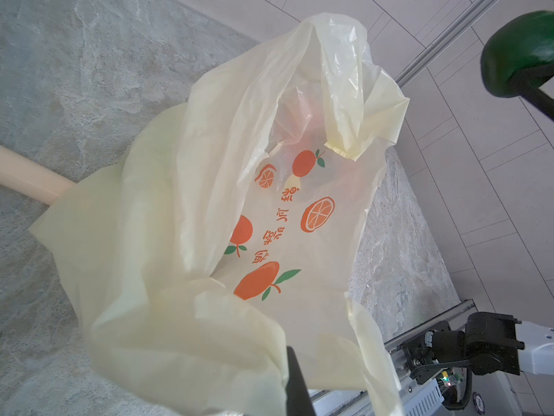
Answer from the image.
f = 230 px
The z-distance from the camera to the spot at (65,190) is 23.8 cm.
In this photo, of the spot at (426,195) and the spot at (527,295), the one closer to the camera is the spot at (527,295).
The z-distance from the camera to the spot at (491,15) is 65.2 cm.
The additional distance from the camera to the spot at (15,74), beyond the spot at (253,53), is 10.7 cm.
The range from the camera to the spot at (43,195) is 24.0 cm.
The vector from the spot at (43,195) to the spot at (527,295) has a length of 98.7 cm.
